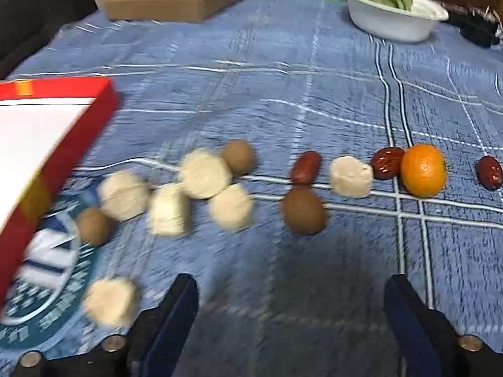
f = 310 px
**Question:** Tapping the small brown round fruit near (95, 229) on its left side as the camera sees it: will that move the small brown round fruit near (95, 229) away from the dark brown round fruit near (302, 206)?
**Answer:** no

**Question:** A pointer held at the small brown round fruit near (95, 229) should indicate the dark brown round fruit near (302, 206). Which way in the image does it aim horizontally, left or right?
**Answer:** right

